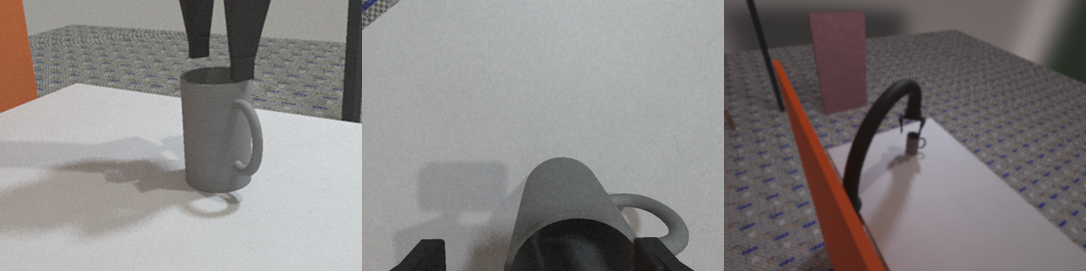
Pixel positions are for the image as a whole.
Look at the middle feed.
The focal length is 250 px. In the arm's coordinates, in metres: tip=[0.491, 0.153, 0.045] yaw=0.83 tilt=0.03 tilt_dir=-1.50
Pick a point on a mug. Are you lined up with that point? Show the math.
Mug: pixel (580, 237)
Where the gripper would land: (543, 182)
Error right in the picture ~ 0.031 m
Error up in the picture ~ -0.040 m
Picture right, in the arm's axes = (cos(yaw), sin(yaw)) = (cos(0.83), sin(0.83)) = (0.675, 0.738)
Picture up, in the arm's axes = (-sin(yaw), cos(yaw)) = (-0.738, 0.675)
Move = error right * picture right + error up * picture up = 0.031 * (0.675, 0.738) + (-0.040) * (-0.738, 0.675) = (0.050, -0.004) m
New position = tip + move = (0.491, 0.153) + (0.050, -0.004) = (0.541, 0.149) m
Distance to move = sqrt(0.050**2 + (-0.004)**2) = 0.050 m
Lined up (within 0.02 m)? 0.050 >= 0.02, so no
